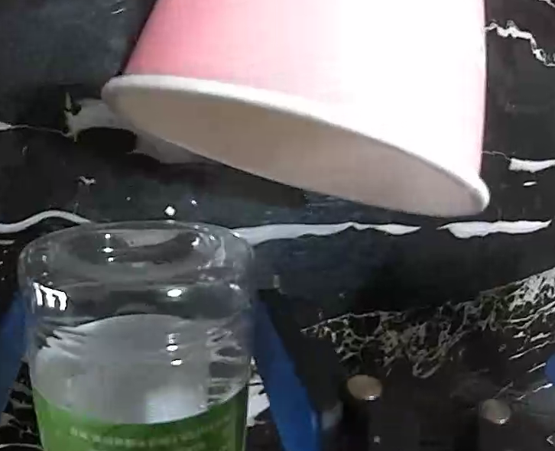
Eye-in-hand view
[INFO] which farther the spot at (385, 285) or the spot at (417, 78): the spot at (385, 285)
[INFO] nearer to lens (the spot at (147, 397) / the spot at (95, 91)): the spot at (147, 397)
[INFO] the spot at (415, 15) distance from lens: 73 mm
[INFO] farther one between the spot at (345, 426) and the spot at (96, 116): the spot at (96, 116)
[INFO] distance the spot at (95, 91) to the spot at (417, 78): 99 mm
